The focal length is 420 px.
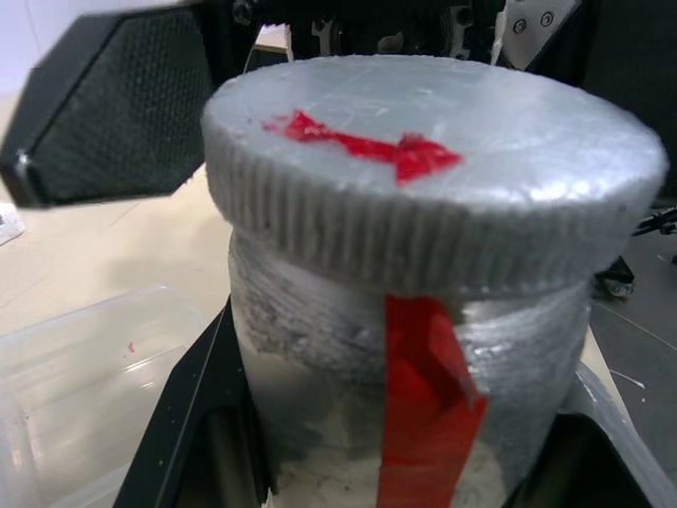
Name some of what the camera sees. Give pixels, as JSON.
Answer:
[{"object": "red strip", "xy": [423, 393]}, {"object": "clear box", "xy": [74, 365]}]

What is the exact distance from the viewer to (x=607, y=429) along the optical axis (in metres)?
0.059

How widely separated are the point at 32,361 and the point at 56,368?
17 millimetres

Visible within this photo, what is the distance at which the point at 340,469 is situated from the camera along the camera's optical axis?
0.059m

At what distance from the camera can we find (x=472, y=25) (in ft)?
0.312

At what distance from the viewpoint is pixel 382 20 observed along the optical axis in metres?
0.098

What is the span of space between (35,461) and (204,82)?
21.6cm

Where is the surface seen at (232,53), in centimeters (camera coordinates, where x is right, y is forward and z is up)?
(-2.1, 8.3, 4.0)

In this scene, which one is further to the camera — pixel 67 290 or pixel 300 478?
pixel 67 290

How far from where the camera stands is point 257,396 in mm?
60

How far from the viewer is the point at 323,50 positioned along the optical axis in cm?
10.2

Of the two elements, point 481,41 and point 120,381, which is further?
point 120,381

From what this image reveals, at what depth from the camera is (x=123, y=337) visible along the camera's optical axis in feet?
0.869

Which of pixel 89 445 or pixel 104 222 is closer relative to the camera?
pixel 89 445

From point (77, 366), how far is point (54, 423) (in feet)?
0.124

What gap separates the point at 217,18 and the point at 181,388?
6.7 centimetres

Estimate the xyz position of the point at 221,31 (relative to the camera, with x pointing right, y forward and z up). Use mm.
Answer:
(-22, 80, 43)

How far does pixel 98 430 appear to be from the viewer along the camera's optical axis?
0.703 feet
